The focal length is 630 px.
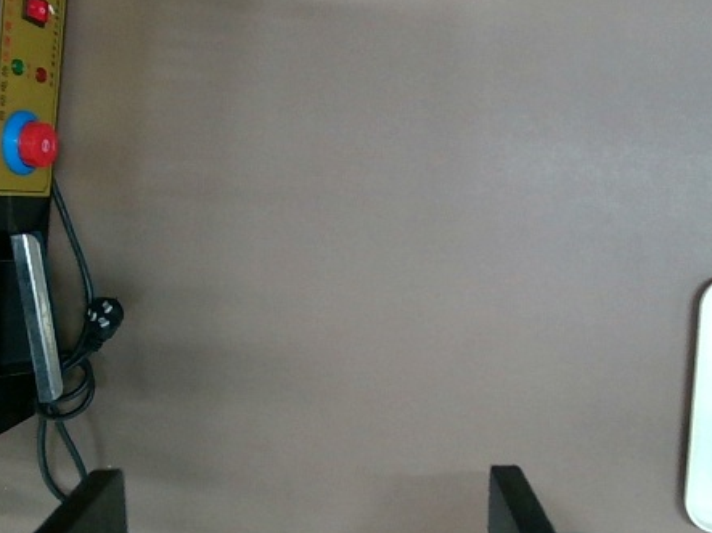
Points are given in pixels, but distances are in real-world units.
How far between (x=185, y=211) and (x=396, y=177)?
0.674ft

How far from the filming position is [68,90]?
0.60m

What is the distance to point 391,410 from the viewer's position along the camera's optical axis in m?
0.62

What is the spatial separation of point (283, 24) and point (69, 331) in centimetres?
36.3

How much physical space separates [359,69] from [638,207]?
0.974ft

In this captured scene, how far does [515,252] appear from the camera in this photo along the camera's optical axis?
0.59m

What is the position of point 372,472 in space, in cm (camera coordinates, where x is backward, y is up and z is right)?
(-62.4, -20.6, 1.6)

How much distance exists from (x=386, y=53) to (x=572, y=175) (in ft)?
0.69

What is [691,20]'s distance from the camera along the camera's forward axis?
0.56 meters

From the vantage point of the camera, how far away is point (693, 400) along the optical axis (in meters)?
0.59

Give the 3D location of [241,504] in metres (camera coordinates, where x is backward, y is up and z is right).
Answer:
(-0.632, -0.239, -0.114)

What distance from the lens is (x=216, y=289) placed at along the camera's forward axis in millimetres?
613

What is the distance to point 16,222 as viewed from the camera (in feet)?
1.81

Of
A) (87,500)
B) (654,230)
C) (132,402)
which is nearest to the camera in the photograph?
(87,500)

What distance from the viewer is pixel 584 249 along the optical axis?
588 millimetres

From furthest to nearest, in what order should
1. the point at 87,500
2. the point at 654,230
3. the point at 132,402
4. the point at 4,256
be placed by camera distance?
1. the point at 132,402
2. the point at 654,230
3. the point at 4,256
4. the point at 87,500

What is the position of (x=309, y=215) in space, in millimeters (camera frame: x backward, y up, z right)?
(-601, 49, -44)

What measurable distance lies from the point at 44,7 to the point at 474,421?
1.781ft

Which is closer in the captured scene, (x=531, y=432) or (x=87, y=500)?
(x=87, y=500)

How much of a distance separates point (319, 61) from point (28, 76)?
0.823 ft

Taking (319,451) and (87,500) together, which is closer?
(87,500)

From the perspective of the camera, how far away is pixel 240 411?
0.62 meters
